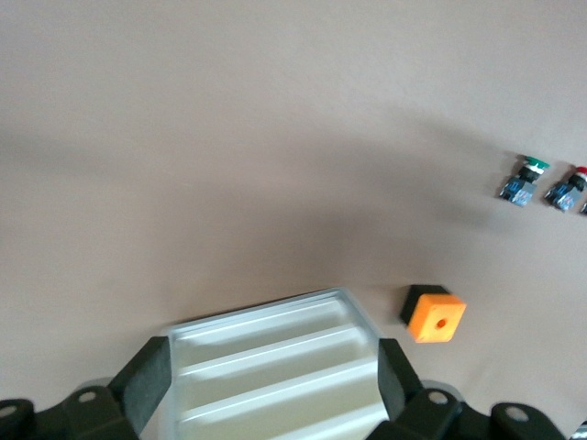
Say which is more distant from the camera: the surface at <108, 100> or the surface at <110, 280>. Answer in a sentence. The surface at <110, 280> is more distant.
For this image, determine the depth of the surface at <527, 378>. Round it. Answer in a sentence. The camera is 90 cm from the surface at <527, 378>.
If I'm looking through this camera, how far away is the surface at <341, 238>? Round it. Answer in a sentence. I'd estimate 56 cm.
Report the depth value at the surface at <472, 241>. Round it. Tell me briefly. Roughly 64 cm from the viewpoint.
